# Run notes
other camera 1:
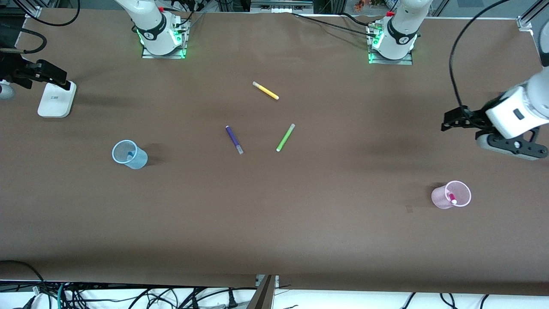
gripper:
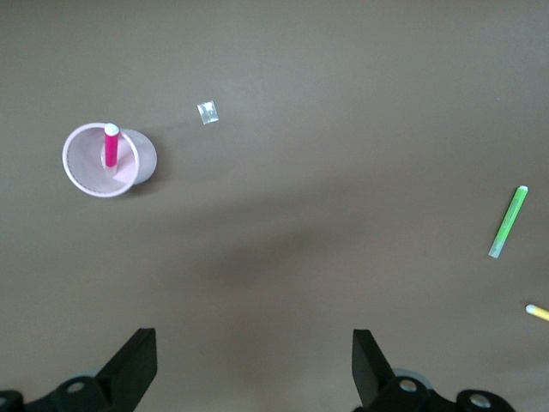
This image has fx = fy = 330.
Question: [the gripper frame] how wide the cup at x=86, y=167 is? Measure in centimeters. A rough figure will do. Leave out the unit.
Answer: 12

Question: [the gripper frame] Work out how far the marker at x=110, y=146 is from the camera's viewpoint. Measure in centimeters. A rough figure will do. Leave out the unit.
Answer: 41

